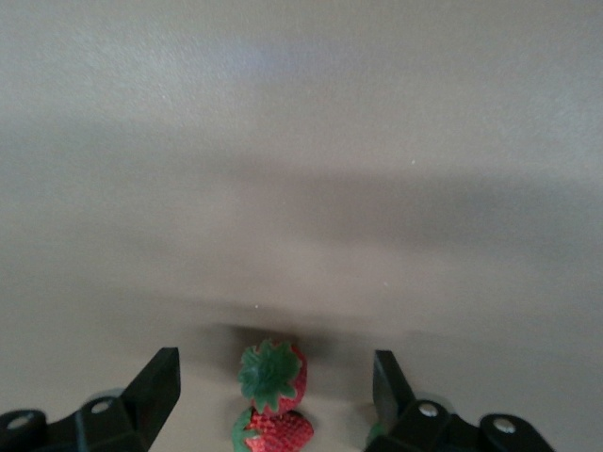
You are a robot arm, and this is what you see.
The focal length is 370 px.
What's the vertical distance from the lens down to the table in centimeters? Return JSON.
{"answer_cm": 15.7}
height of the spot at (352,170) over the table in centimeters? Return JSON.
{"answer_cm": 0.0}
